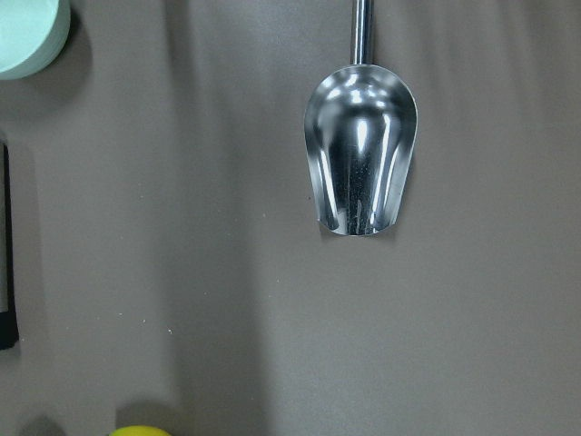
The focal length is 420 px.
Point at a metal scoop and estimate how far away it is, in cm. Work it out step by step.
Pixel: (361, 113)
Edge pixels: (305, 117), (417, 117)
Span in pixels = 417 - 305 = 112 px
Physical span ≈ 9.5 cm
Distance from the camera = focal length × physical span / span in pixels = 420 × 9.5 / 112 = 35.6 cm
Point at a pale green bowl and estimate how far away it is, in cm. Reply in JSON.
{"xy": [34, 26], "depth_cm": 41.8}
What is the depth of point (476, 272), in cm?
38.4
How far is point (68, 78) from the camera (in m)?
0.419
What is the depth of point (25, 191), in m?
0.417
